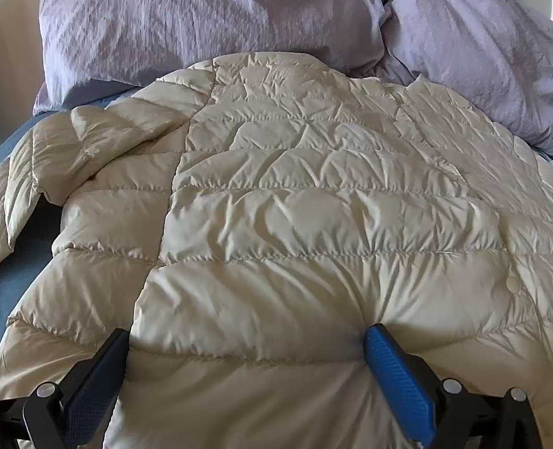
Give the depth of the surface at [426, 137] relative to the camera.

0.225 m or so.

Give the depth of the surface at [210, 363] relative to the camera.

0.082 m or so.

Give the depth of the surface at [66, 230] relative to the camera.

0.119 m or so.

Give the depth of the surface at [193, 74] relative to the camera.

0.271 m or so.

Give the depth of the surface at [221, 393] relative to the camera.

0.075 m or so.

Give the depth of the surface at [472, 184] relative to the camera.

0.171 m or so.

